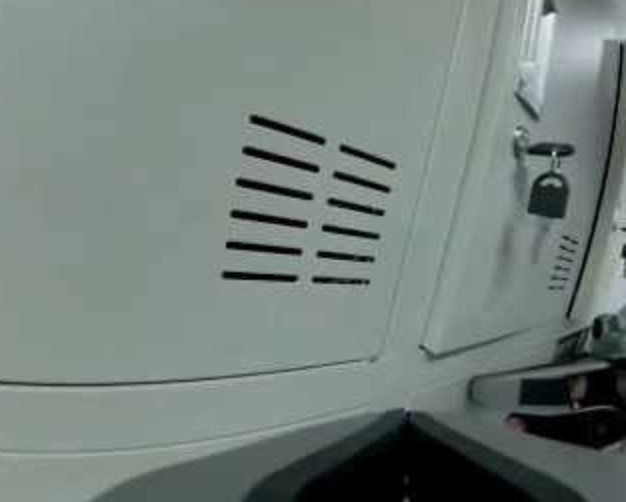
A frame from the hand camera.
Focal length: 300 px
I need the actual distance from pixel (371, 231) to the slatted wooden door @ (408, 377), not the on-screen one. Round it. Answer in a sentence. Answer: I can't find the slatted wooden door in this picture.
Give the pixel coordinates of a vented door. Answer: (313, 225)
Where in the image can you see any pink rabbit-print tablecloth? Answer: I can't spot any pink rabbit-print tablecloth.
